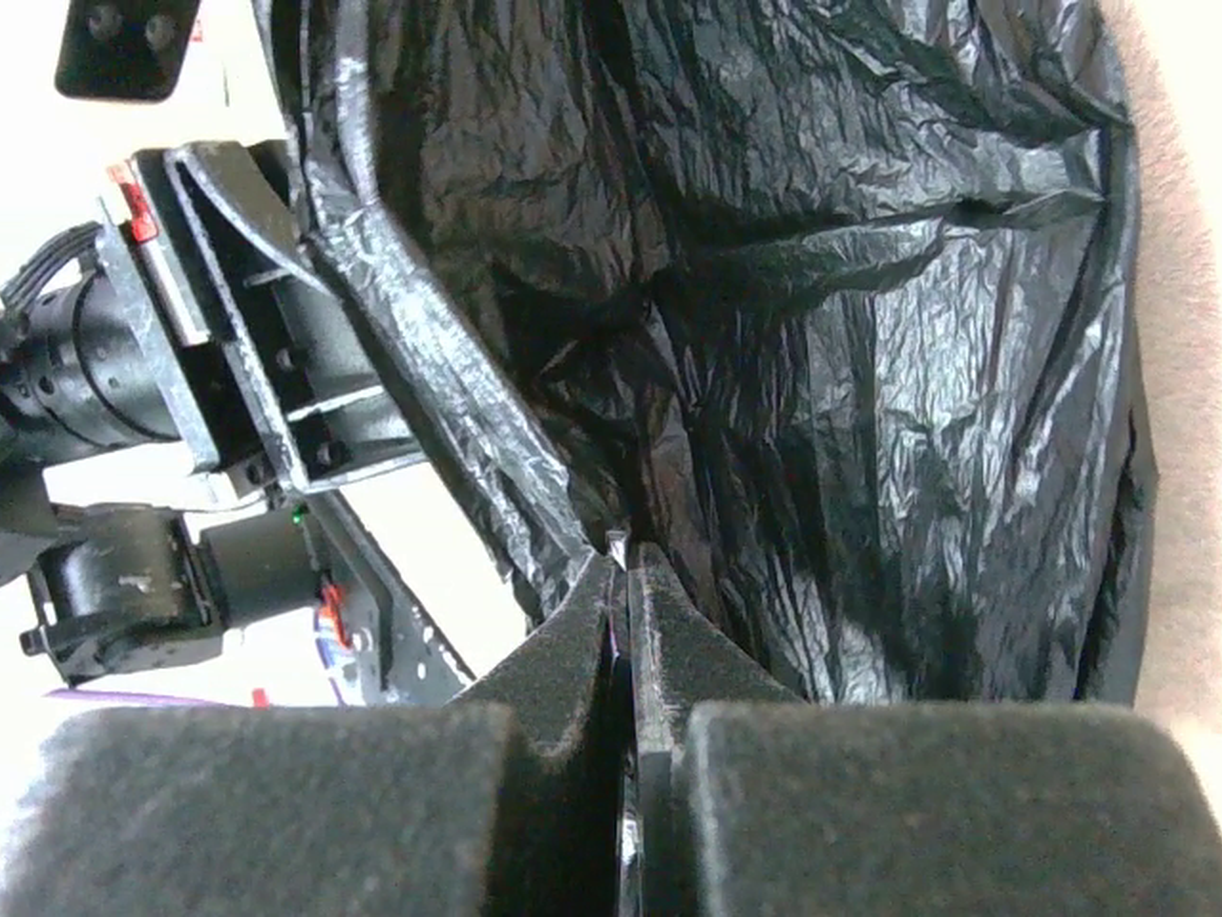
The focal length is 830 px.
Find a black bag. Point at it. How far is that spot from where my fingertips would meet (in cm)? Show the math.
Where the fingertips would meet: pixel (627, 557), depth ≈ 15.0 cm
Black bag: pixel (724, 234), depth ≈ 16.4 cm
Forward = object depth − fingertip depth = 16.4 − 15.0 = 1.4 cm
Right of the fingertips ≈ 1.9 cm
Down from the fingertips ≈ -6.2 cm
Distance = √(forward² + right² + down²) = √(1.4² + 1.9² + (-6.2)²) = 6.6 cm
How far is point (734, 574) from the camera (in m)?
0.176
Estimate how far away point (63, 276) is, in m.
0.263
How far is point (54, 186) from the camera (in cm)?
57.1
